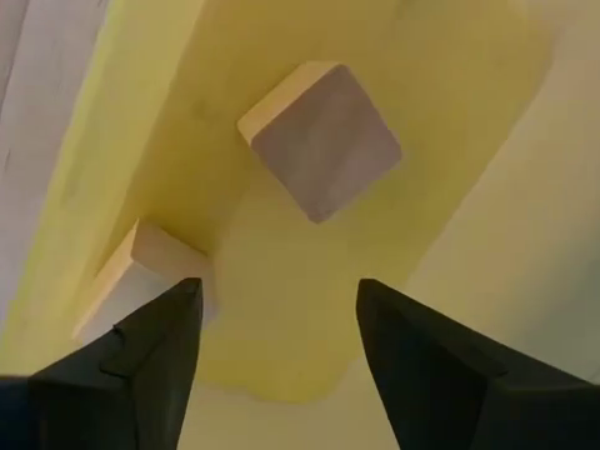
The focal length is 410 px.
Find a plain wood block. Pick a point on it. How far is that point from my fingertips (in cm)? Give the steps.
Where the fingertips would meet: pixel (287, 299), depth ≈ 11.0 cm
Plain wood block: pixel (318, 135), depth ≈ 9.8 cm
Ahead = object depth − fingertip depth = 9.8 − 11.0 = -1.2 cm
Right of the fingertips ≈ 0.6 cm
Down from the fingertips ≈ -4.2 cm
Straight-line distance = √(ahead² + right² + down²) = √((-1.2)² + 0.6² + (-4.2)²) = 4.4 cm
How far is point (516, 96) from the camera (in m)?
0.132
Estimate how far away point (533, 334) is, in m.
0.176
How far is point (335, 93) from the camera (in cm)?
9.4
